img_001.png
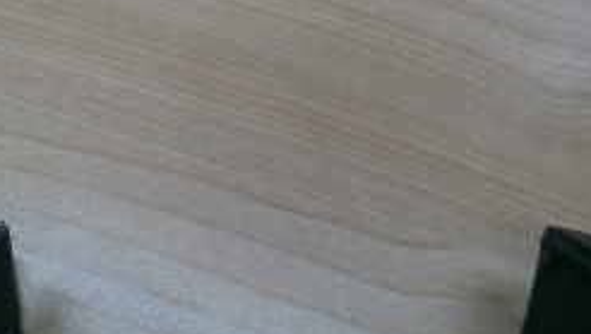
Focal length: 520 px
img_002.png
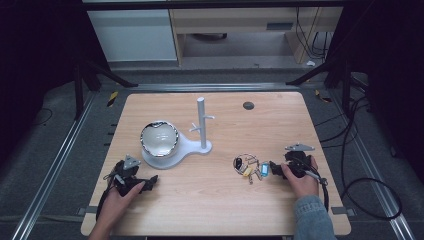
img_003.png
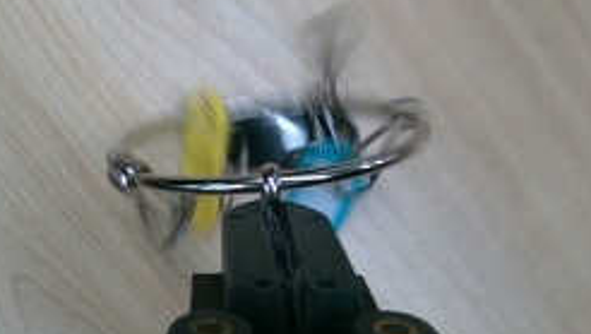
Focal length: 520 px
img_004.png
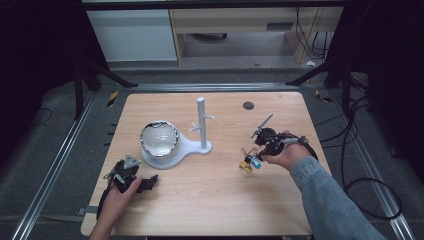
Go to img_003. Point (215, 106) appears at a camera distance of 0.186m.
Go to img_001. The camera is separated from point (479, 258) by 0.110m.
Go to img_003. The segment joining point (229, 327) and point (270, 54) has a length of 0.136m.
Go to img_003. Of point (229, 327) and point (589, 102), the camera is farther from point (589, 102).
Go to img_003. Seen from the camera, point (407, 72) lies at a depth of 0.197m.
